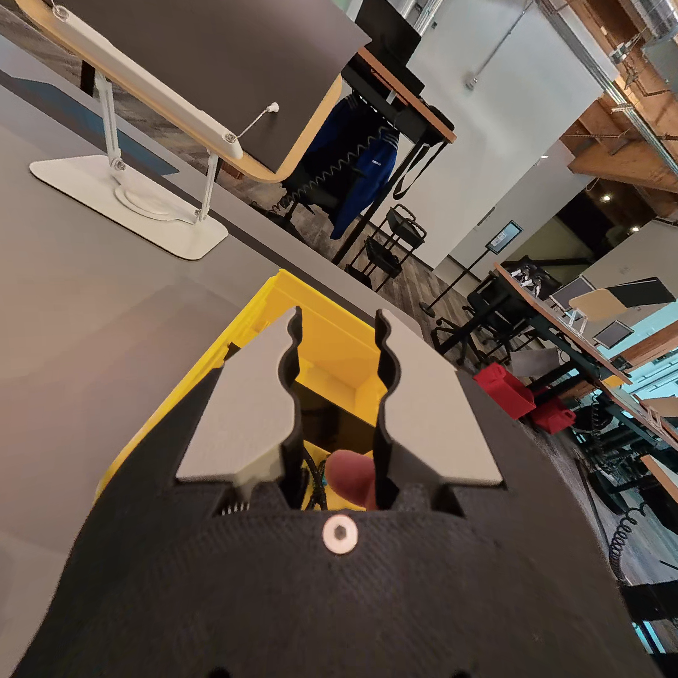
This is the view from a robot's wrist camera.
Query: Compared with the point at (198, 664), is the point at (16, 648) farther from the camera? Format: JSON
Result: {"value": true}
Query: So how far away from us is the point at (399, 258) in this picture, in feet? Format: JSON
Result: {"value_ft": 14.2}
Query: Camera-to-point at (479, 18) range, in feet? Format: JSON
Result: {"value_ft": 10.5}
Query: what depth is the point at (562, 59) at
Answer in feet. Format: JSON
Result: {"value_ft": 11.0}
